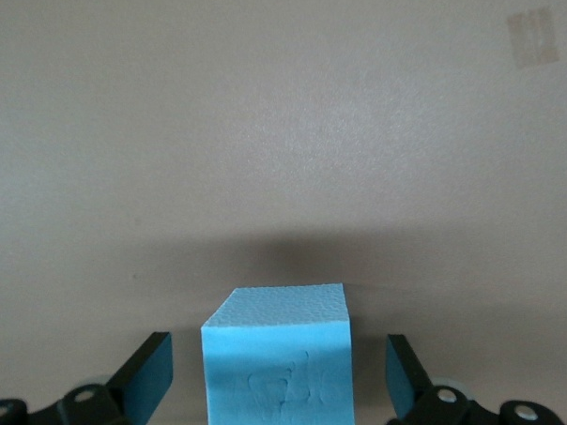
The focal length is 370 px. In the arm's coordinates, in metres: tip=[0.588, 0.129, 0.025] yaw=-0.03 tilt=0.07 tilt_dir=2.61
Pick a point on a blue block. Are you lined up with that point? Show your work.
Blue block: at (276, 342)
Spot straight below the gripper: (280, 341)
Gap right in the image: about 0.003 m
Gap up in the image: about 0.012 m
Image right, in the arm's axes = (cos(yaw), sin(yaw)) = (cos(-0.03), sin(-0.03)) = (1.000, -0.030)
Image up, in the arm's axes = (-sin(yaw), cos(yaw)) = (0.030, 1.000)
Move = gap right * image right + gap up * image up = 0.003 * (1.000, -0.030) + 0.012 * (0.030, 1.000) = (0.003, 0.012) m
Goal = tip + move = (0.588, 0.129) + (0.003, 0.012) = (0.591, 0.141) m
Distance to move = sqrt(0.003^2 + 0.012^2) = 0.012 m
Lined up (within 0.02 m)? 0.012 < 0.02, so yes
